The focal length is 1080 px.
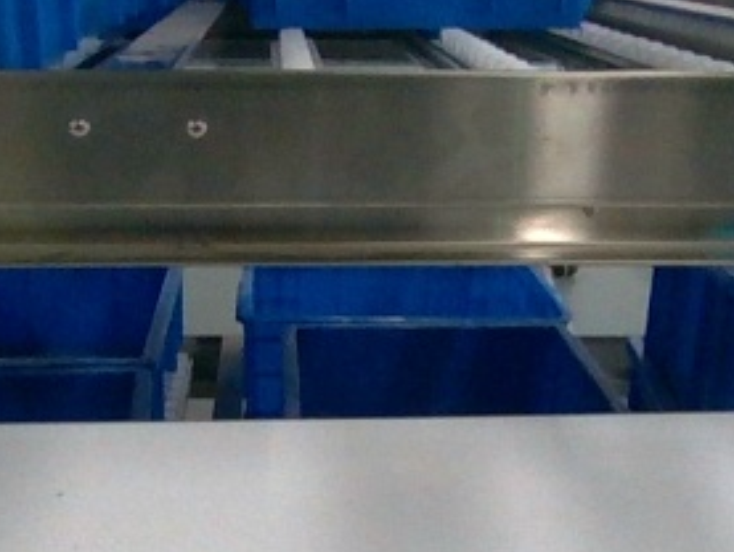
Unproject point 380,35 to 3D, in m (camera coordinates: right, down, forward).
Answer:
(0.010, -0.224, 1.036)

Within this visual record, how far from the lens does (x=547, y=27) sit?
1.050 meters

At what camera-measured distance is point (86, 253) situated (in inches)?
21.60

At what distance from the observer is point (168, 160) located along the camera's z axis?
532mm

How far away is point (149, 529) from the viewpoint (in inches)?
19.35

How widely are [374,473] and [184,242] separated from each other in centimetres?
15.4

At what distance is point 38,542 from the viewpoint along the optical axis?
0.479m

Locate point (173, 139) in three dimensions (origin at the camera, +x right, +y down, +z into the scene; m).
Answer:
(-0.096, -0.066, 0.528)

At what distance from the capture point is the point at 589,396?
46.65 inches

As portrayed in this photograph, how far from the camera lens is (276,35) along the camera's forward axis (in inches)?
39.56

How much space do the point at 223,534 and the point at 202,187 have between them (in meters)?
0.173

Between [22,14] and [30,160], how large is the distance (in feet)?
0.238

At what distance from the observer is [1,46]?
518 mm

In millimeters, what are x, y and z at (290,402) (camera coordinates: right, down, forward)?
(-80, 129, 1087)

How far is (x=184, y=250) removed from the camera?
1.825 ft
